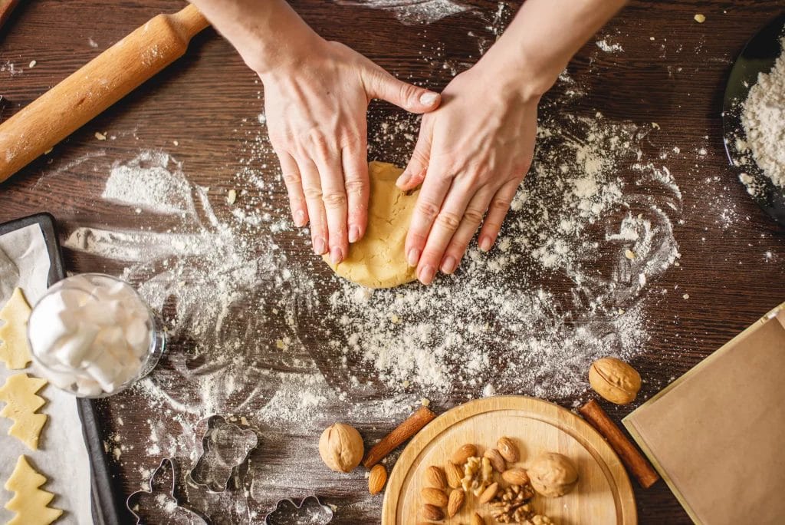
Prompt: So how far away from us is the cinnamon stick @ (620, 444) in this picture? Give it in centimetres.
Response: That's 49.8 centimetres.

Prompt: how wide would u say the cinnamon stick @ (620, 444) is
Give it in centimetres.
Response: Something like 1.3 centimetres.

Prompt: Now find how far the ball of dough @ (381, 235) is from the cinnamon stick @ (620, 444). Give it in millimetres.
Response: roughly 237 millimetres

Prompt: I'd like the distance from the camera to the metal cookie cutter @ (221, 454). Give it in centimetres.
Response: 51.7 centimetres or so.

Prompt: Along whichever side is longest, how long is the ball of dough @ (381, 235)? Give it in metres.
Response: Probably 0.095 metres.

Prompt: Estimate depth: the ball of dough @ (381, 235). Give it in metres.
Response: The depth is 0.509 metres.

